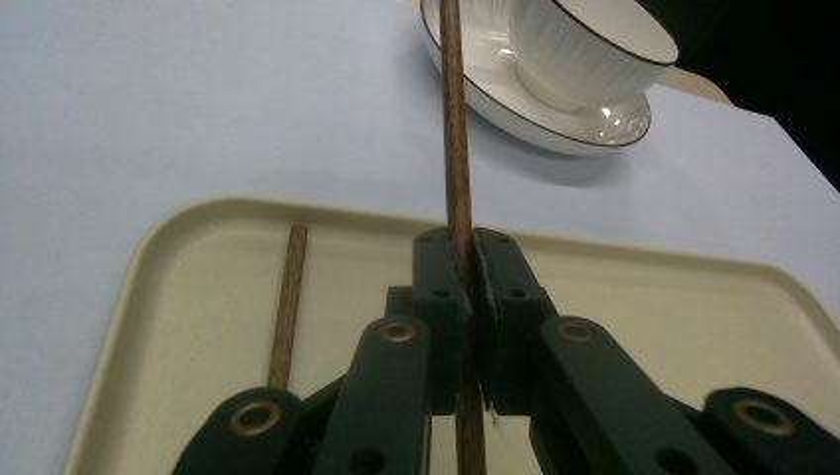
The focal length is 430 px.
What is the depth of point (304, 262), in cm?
16.9
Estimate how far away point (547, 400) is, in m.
0.067
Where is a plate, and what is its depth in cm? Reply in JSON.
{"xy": [561, 139], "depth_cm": 24.7}
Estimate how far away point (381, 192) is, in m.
0.213
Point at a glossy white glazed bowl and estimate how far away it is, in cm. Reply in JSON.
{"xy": [597, 52], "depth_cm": 24.3}
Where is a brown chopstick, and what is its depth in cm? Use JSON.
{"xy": [296, 248], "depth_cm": 16.9}
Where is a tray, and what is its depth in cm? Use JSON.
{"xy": [718, 323], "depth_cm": 24.4}
